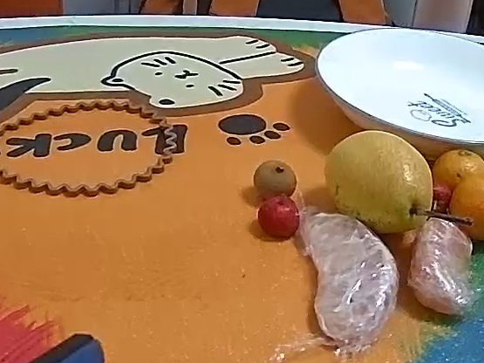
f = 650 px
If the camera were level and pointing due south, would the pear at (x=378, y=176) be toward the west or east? west
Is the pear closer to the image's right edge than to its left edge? yes
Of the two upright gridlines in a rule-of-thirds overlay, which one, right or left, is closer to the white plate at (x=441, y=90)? right
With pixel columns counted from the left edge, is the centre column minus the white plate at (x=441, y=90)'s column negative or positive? negative
